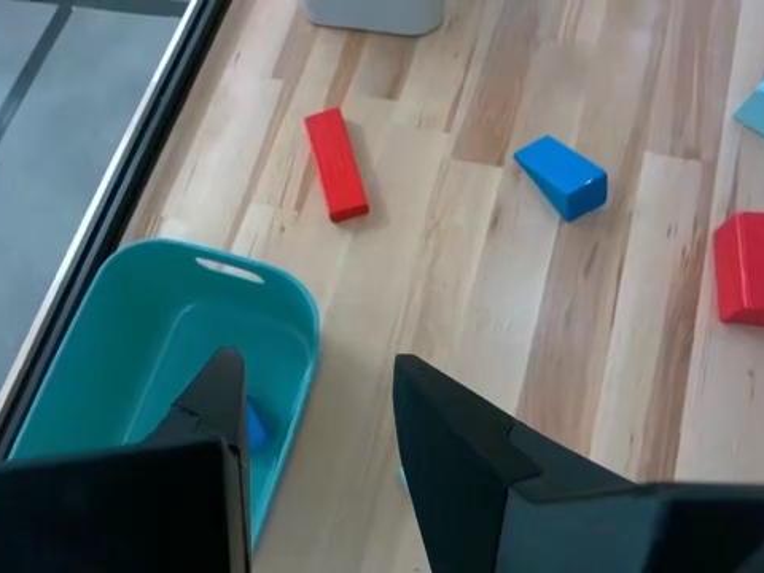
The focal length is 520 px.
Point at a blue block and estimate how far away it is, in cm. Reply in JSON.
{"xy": [570, 177], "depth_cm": 33.8}
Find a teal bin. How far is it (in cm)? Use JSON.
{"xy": [185, 300], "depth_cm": 37.5}
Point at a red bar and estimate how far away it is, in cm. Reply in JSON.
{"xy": [327, 124], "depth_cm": 39.9}
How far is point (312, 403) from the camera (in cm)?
34.6
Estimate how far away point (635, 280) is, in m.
0.328
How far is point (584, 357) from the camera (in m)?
0.320
